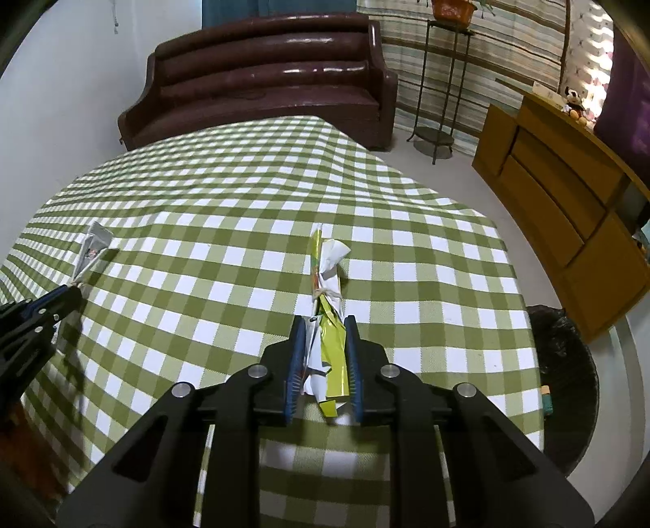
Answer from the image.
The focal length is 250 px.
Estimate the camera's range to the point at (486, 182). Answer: The camera is 127.9 cm from the point at (486, 182).
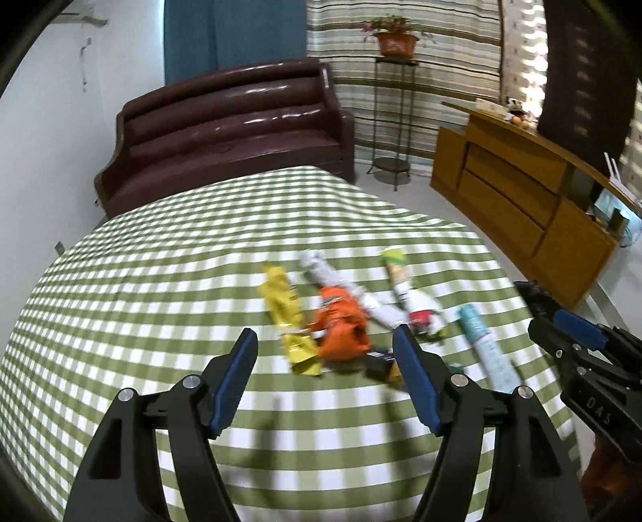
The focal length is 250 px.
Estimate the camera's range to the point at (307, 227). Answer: The camera is 31.1 cm from the point at (307, 227).
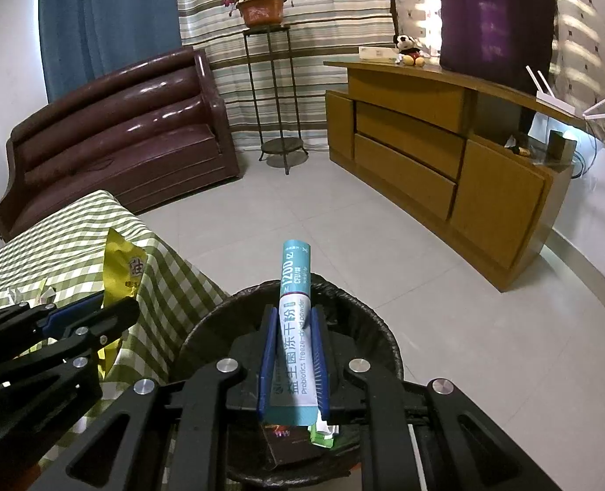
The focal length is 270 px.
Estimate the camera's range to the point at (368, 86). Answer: The camera is 102.5 cm from the point at (368, 86).
